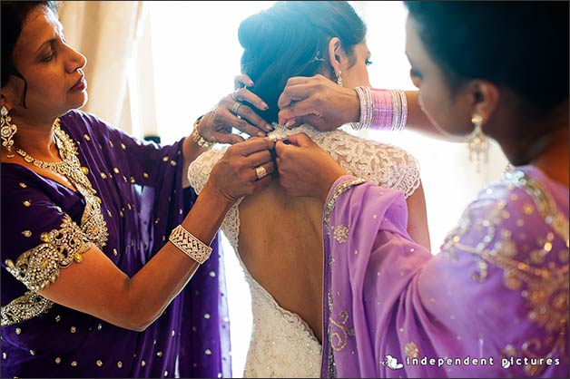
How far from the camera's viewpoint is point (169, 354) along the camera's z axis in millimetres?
1521

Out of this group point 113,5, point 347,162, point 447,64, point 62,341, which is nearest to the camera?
point 447,64

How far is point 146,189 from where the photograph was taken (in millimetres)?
1586

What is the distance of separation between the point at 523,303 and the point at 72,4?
1.94 metres

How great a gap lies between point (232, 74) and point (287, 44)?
1.04m

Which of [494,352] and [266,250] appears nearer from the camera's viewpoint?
[494,352]

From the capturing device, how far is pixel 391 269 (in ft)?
3.11

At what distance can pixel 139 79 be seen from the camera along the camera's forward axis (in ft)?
7.62

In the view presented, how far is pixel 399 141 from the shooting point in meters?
2.10

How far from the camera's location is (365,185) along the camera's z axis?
103 cm

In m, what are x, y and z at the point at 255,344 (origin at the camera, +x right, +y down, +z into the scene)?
(-0.07, 0.35, 1.33)

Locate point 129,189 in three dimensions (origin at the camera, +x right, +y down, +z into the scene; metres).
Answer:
(-0.40, 0.00, 1.52)

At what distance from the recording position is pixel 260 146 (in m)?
1.19

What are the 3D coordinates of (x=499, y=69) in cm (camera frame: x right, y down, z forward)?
(28, -16, 77)

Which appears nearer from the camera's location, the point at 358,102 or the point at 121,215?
the point at 358,102

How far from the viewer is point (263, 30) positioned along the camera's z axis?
46.6 inches

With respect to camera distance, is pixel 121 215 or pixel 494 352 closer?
pixel 494 352

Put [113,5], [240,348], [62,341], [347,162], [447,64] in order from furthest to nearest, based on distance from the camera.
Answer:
[113,5] > [240,348] > [62,341] > [347,162] > [447,64]

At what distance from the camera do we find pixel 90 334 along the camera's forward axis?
1372 millimetres

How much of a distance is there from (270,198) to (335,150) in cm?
17

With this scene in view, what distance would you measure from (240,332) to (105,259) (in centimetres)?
69

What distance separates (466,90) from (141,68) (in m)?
1.75

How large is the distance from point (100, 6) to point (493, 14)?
5.75 feet
